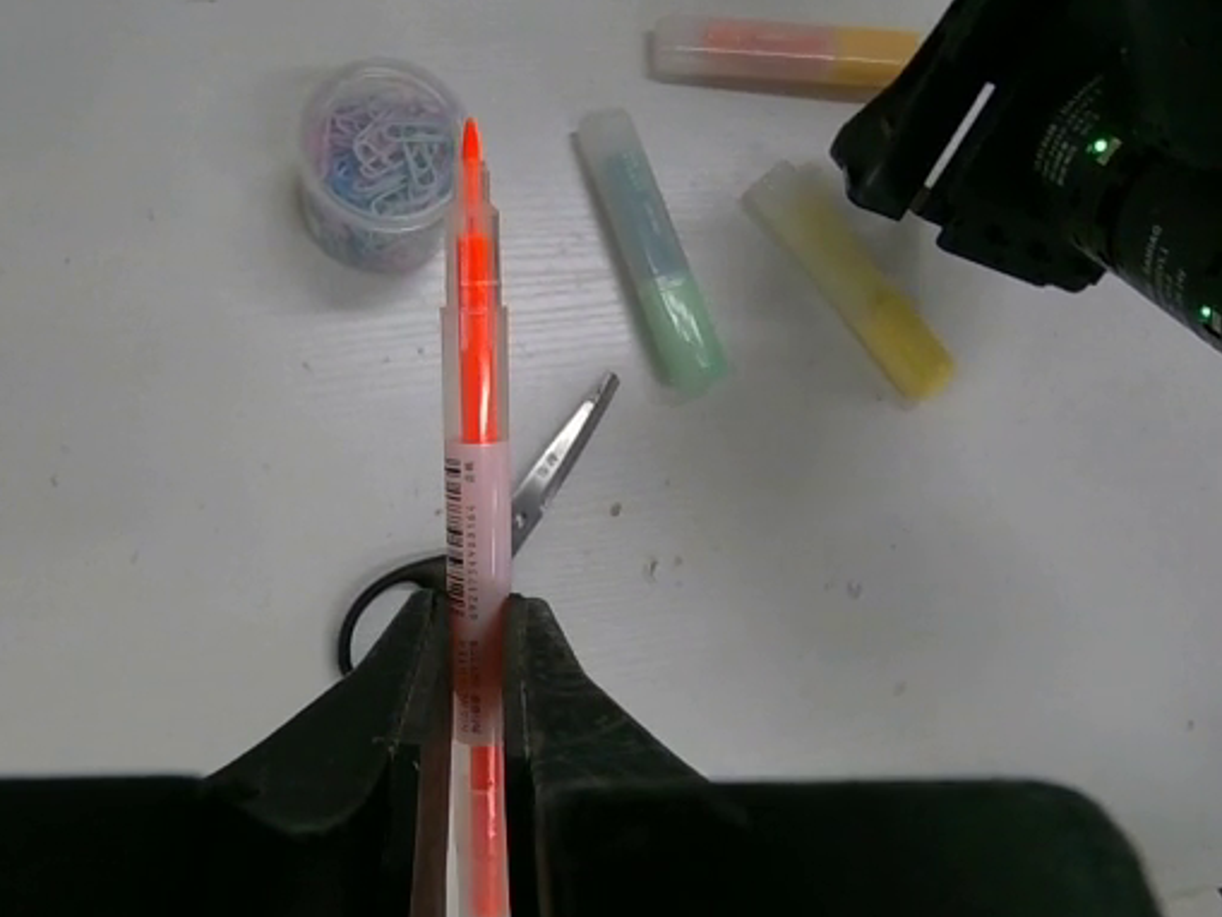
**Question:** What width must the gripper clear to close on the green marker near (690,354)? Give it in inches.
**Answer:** 1.0

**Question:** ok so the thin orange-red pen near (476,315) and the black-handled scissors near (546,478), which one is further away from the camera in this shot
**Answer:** black-handled scissors

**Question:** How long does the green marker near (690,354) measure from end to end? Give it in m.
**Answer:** 0.120

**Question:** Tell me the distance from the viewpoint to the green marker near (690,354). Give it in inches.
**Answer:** 14.7

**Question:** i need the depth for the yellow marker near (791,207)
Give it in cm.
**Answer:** 39.5

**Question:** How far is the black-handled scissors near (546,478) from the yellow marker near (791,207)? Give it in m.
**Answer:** 0.158

